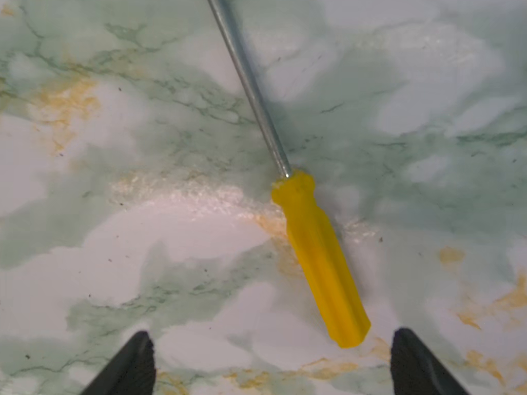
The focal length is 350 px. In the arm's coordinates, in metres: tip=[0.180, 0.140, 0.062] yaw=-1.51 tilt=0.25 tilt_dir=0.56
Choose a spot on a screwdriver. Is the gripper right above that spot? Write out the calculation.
Screwdriver: at (313, 239)
Where the gripper would land: (266, 252)
Error right in the picture ≈ 0.018 m
Error up in the picture ≈ 0.014 m
Picture right, in the arm's axes = (cos(yaw), sin(yaw)) = (cos(-1.51), sin(-1.51)) = (0.061, -0.998)
Picture up, in the arm's axes = (-sin(yaw), cos(yaw)) = (0.998, 0.061)
Move = error right * picture right + error up * picture up = 0.018 * (0.061, -0.998) + 0.014 * (0.998, 0.061) = (0.015, -0.017) m
Goal = tip + move = (0.180, 0.140) + (0.015, -0.017) = (0.195, 0.123) m
Length of the move = sqrt(0.015^2 + (-0.017)^2) = 0.023 m
Lined up (within 0.02 m)? 0.023 >= 0.02, so no
